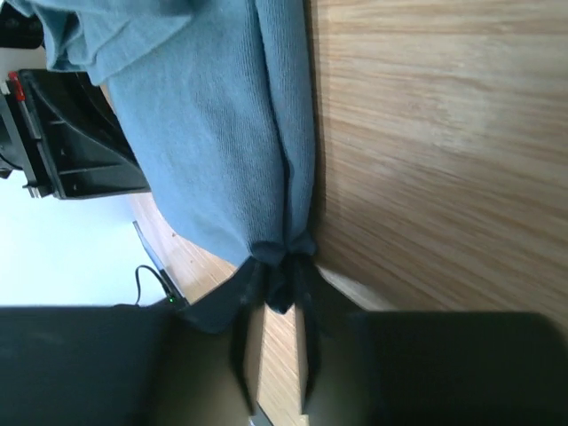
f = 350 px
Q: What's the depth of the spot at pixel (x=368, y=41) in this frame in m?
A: 0.080 meters
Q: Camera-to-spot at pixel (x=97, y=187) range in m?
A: 0.290 meters
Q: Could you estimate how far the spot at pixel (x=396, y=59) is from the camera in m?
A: 0.076 meters
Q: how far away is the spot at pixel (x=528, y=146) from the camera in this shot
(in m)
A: 0.061 meters
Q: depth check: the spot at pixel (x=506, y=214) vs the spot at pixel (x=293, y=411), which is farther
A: The spot at pixel (x=293, y=411)
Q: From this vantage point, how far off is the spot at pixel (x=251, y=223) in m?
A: 0.127 meters
